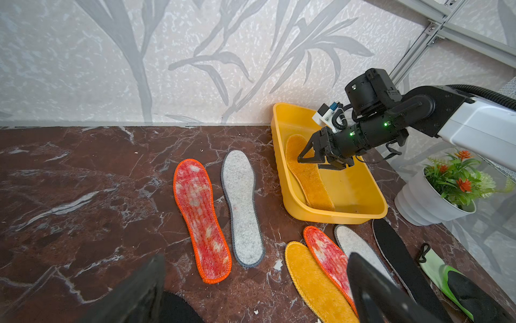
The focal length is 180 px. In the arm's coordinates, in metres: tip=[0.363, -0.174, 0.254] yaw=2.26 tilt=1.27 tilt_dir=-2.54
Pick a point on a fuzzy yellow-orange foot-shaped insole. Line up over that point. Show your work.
Fuzzy yellow-orange foot-shaped insole: at (305, 172)
Where the gripper would land: (208, 319)
Error right in the picture ≈ 0.201 m
Error up in the picture ≈ 0.294 m
Picture right, in the arm's axes = (cos(yaw), sin(yaw)) = (cos(2.26), sin(2.26)) = (-0.636, 0.772)
Picture up, in the arm's axes = (-sin(yaw), cos(yaw)) = (-0.772, -0.636)
Move = error right * picture right + error up * picture up = 0.201 * (-0.636, 0.772) + 0.294 * (-0.772, -0.636) = (-0.355, -0.032) m
New position = tip + move = (0.363, -0.174) + (-0.355, -0.032) = (0.008, -0.206) m
Distance to move = sqrt((-0.355)^2 + (-0.032)^2) = 0.356 m
Lined up before moving (within 0.02 m)? 0.356 >= 0.02, so no
